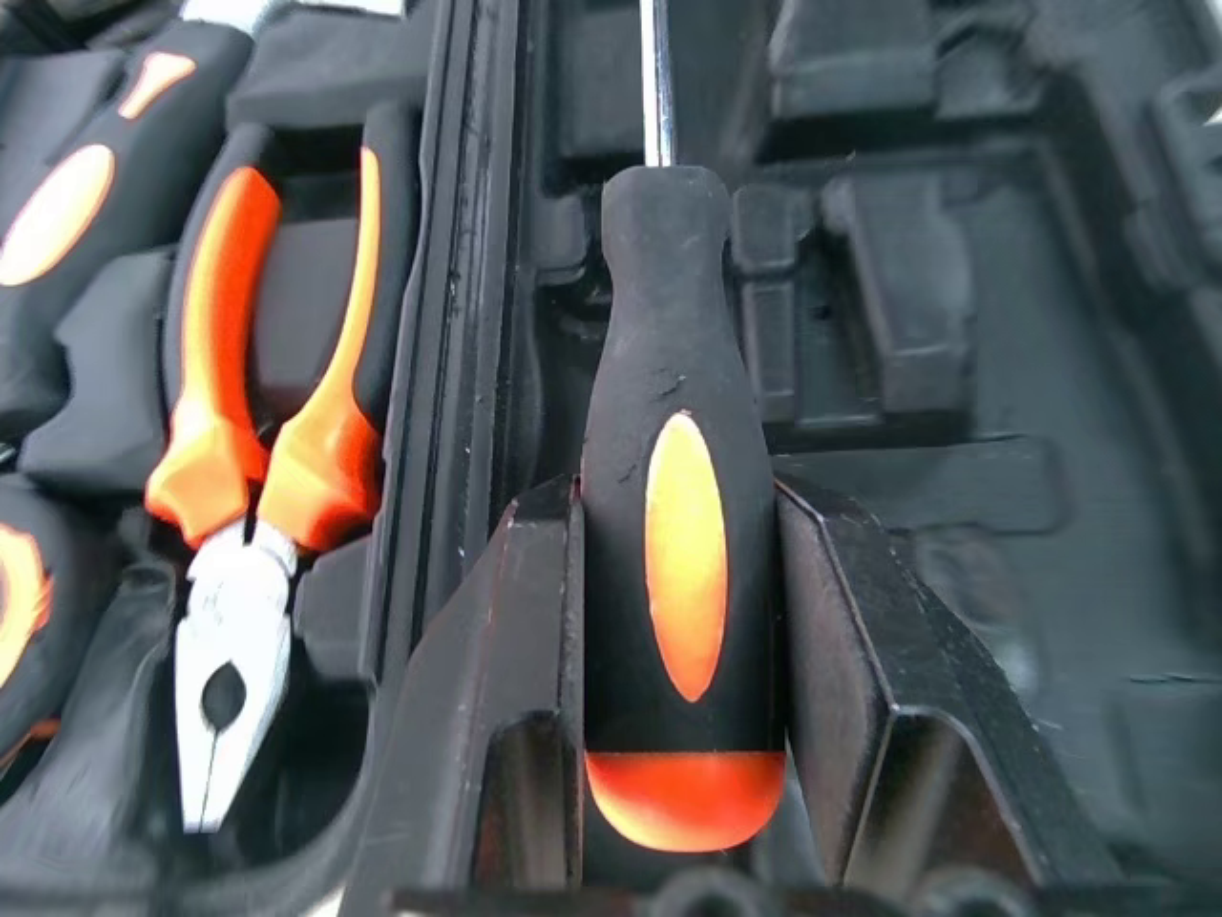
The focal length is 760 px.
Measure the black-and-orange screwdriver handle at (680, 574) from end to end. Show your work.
Physical size: about 7.9 cm
Opposite edges: (674, 167), (685, 851)
Size in pixels = sqrt((685 - 674)^2 + (851 - 167)^2) = 684 px
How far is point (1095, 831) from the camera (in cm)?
5.0
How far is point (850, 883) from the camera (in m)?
0.062
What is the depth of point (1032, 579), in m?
0.133
